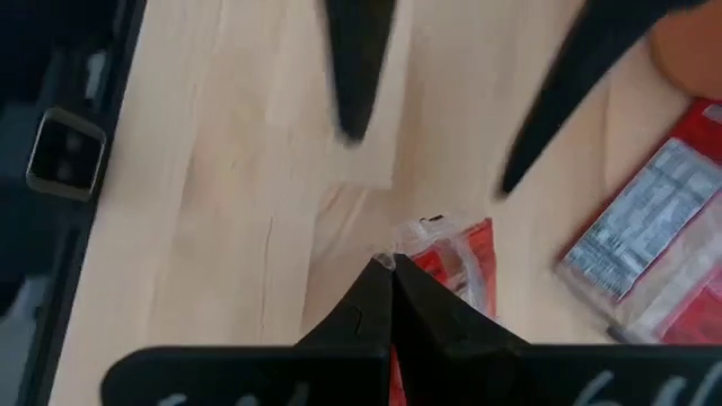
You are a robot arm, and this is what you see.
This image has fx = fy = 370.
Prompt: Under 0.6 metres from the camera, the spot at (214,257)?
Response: yes

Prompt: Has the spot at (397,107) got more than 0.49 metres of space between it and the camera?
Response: no

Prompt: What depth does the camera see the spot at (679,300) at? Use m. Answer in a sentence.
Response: The spot at (679,300) lies at roughly 0.215 metres from the camera.

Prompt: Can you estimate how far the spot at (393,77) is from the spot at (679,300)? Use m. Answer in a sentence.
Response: The distance separating the spot at (679,300) and the spot at (393,77) is roughly 0.224 metres.

